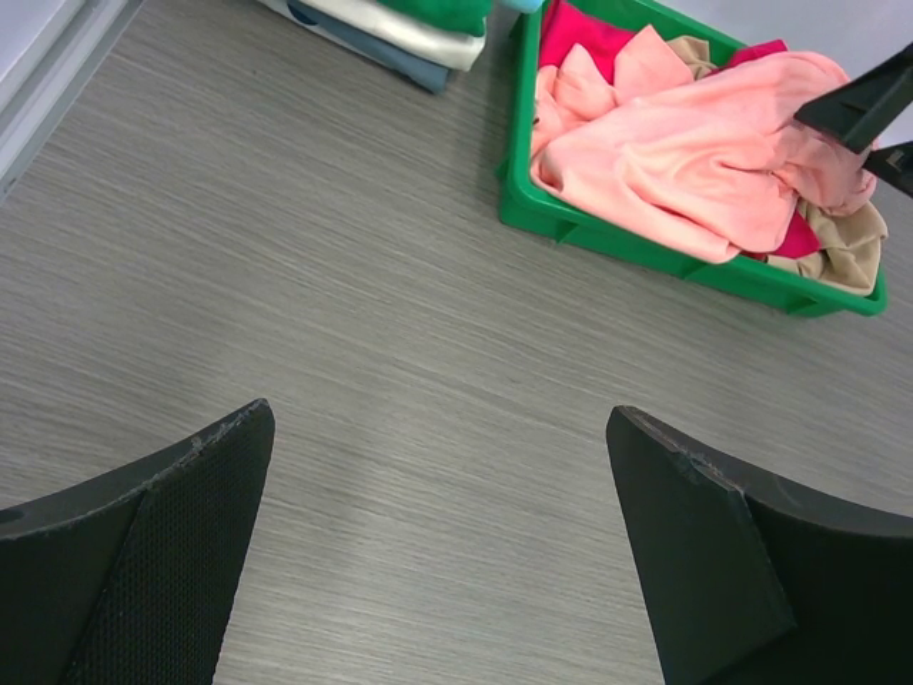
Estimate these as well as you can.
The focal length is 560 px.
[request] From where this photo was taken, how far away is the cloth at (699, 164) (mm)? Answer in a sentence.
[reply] Looking through the camera, the cloth at (699, 164) is about 428 millimeters away.
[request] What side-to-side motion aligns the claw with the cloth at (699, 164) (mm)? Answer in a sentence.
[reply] For the fingers to line up with the cloth at (699, 164), the hand should shift 192 millimeters right.
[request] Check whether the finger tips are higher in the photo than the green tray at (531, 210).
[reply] No.
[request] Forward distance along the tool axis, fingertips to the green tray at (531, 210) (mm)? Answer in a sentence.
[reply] Ignoring sideways offset, the green tray is ahead of the fingertips along the gripper's axis by 257 millimeters.
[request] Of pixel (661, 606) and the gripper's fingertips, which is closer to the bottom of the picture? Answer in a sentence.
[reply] Pixel (661, 606) is closer to the bottom edge than the gripper's fingertips.
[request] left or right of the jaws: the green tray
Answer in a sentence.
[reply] Relative to the end effector, the green tray falls on the right.
